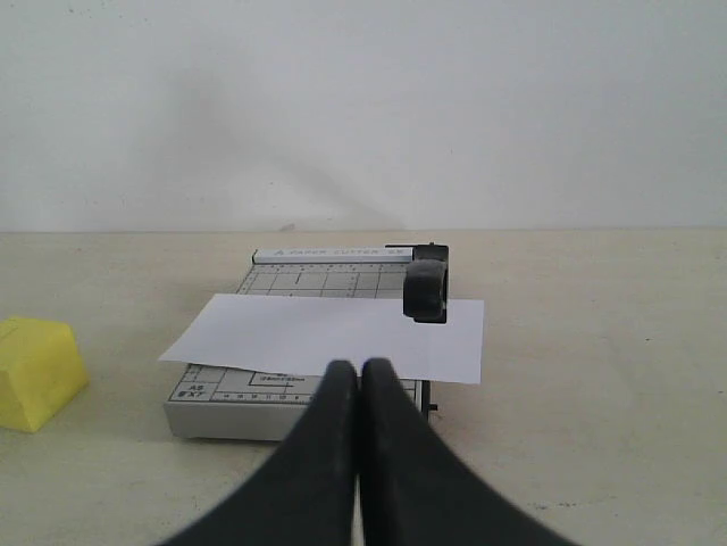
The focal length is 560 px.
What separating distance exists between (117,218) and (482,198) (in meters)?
0.49

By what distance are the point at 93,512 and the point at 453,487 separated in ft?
1.21

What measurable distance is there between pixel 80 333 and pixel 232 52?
344 mm

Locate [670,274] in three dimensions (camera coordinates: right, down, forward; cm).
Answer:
(30.9, 2.6, 56.5)

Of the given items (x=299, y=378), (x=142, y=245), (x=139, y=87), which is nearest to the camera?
(x=299, y=378)

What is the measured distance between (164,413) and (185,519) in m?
0.11

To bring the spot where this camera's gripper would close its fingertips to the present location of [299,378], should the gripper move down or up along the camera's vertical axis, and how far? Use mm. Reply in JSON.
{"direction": "down", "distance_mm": 61}

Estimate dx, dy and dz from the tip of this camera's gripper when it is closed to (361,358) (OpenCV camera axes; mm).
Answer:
(0, 50, 297)

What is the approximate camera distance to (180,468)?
389 millimetres

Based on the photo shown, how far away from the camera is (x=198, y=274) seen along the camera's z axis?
0.65m

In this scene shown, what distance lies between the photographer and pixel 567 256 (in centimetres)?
61.7

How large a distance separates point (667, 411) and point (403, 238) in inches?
14.23

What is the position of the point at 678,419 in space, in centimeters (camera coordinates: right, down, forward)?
(21.9, 11.8, 39.2)

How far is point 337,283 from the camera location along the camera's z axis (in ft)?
1.71

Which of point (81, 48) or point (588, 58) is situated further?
point (81, 48)

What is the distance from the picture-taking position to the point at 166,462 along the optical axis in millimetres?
395

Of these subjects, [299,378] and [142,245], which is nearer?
[299,378]

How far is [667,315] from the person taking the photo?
0.50 meters

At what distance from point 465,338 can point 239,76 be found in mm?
412

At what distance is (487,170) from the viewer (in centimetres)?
66.2

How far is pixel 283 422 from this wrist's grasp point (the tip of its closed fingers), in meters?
0.28

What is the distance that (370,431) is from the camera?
91 mm

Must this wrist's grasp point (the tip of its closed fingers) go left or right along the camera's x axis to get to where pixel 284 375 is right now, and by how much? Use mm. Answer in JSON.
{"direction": "left", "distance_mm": 55}

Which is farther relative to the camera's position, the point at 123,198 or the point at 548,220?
the point at 123,198

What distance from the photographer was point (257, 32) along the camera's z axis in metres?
0.63

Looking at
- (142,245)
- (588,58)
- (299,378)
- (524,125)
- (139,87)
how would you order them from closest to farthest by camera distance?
(299,378) → (588,58) → (524,125) → (139,87) → (142,245)

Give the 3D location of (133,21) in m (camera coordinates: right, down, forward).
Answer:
(-0.259, -0.259, 0.642)
